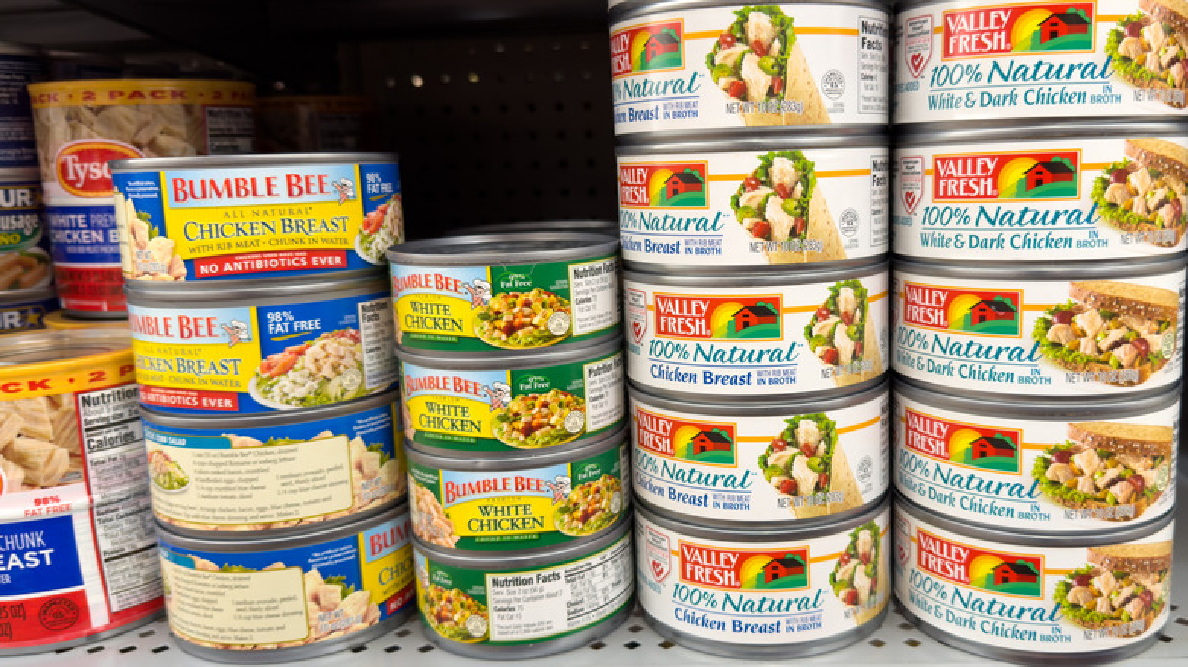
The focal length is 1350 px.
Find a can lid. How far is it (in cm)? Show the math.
Pixel: (503, 250)
Edge pixels: (387, 253), (616, 244)
Size in the image = √((616 - 387)² + (253 - 244)²) = 229 px
Real size ≈ 8.4 cm
Depth = focal length · real size / size in the image = 1350 · 8.4 / 229 = 49.5 cm
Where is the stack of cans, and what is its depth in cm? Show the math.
Pixel: (268, 396)
Edge pixels: (245, 159), (291, 657)
Size in the image = √((291 - 245)² + (657 - 159)²) = 500 px
Real size ≈ 17.7 cm
Depth = focal length · real size / size in the image = 1350 · 17.7 / 500 = 47.8 cm
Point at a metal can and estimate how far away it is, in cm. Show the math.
Pixel: (255, 217)
Edge pixels: (118, 223), (401, 210)
Size in the image = √((401 - 118)² + (223 - 210)²) = 283 px
Real size ≈ 9.8 cm
Depth = focal length · real size / size in the image = 1350 · 9.8 / 283 = 46.7 cm
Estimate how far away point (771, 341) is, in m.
0.457
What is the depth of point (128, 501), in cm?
50.4
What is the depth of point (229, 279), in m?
0.465
